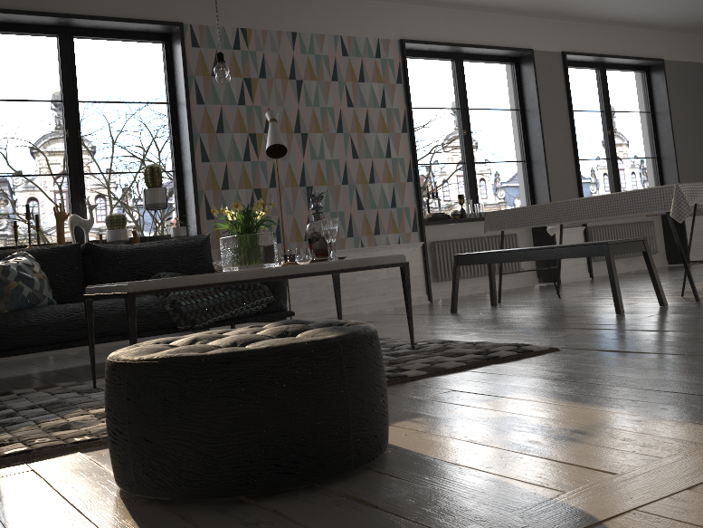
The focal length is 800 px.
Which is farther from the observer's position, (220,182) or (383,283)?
(383,283)

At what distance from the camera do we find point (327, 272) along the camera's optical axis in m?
3.86

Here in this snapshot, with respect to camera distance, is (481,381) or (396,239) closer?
(481,381)

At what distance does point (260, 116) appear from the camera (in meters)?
6.99

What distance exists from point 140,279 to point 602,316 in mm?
2928

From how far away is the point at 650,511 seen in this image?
152cm

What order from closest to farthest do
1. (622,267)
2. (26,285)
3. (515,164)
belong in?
(26,285) < (622,267) < (515,164)

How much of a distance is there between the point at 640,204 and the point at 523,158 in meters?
3.54

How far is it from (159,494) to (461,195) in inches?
263

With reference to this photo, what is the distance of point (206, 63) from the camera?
674 centimetres

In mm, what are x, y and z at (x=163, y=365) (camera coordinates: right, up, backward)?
(-428, -229, -1846)

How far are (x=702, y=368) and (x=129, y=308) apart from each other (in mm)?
2229

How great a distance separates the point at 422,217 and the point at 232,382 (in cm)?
615

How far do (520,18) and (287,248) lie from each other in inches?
155

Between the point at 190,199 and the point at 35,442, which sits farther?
the point at 190,199

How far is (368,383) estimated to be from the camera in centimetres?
199

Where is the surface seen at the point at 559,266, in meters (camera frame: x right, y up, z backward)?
(1.86, -0.02, -7.18)

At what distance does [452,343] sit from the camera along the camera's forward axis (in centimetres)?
412

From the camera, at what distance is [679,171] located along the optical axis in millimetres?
10061

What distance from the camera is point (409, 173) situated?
782 cm

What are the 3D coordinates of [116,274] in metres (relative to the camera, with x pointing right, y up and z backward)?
(-1.50, -0.07, -5.13)

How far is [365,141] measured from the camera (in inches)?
298

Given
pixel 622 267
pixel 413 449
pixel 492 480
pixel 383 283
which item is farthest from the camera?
pixel 622 267
